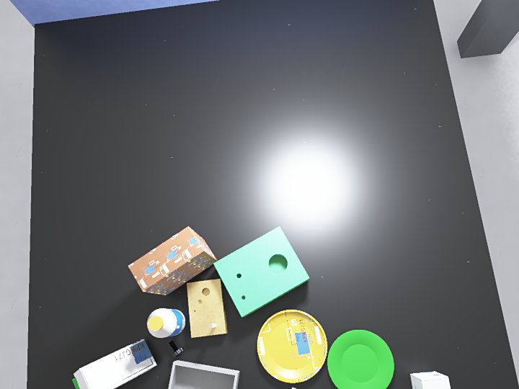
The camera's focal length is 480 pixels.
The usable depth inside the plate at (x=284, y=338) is 15 millimeters.
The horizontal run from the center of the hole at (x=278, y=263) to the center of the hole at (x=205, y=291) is 181 millimeters.
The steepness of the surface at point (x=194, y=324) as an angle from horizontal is 0 degrees.
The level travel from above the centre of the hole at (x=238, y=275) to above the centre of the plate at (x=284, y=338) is 195 millimeters.
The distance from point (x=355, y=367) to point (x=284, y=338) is 170 millimeters.
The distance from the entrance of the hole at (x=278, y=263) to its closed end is 30 millimeters.
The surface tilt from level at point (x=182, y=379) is 0 degrees.
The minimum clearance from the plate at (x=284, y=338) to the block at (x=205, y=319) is 73 millimeters.
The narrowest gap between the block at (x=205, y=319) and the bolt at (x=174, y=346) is 32 millimeters.
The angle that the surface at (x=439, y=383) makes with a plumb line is 90 degrees.
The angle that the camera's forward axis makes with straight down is 15 degrees.
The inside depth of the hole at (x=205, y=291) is 21 millimeters.
